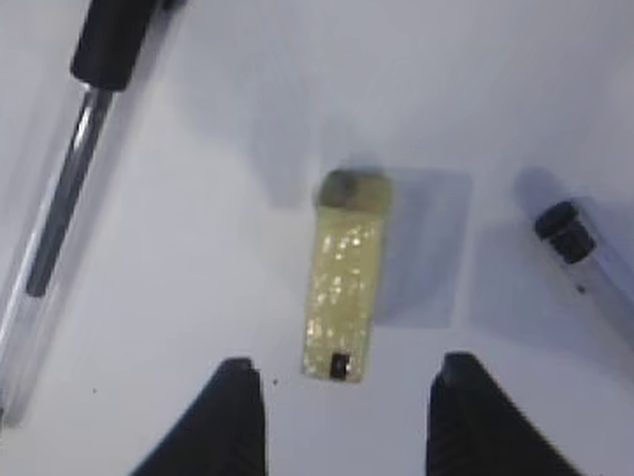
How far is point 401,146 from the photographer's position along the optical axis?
0.512 feet

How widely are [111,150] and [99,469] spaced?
0.07 m

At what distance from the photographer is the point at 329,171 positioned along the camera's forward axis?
0.523 feet

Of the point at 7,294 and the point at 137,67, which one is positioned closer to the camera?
the point at 137,67

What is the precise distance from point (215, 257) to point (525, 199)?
6.1 cm

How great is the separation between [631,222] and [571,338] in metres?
0.03

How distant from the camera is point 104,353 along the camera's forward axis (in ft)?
0.59

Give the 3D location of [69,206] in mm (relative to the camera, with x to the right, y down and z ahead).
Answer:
(-47, -6, 166)

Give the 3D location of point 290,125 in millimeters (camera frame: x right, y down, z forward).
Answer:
(-5, -21, 157)

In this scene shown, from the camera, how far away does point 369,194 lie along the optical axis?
0.15 metres

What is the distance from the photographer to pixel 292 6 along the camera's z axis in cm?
14.9

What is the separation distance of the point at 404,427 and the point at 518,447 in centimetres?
8.8

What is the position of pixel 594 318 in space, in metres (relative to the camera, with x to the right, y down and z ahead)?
(0.053, 0.015, 0.163)

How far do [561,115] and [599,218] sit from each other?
21 millimetres

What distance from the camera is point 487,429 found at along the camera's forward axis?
94 millimetres

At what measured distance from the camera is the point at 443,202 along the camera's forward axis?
0.521 feet

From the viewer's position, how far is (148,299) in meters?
0.17

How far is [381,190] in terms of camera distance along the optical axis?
0.502ft

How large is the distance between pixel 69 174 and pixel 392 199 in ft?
0.20

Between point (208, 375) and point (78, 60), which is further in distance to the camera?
point (208, 375)

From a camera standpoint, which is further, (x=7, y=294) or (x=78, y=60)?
(x=7, y=294)
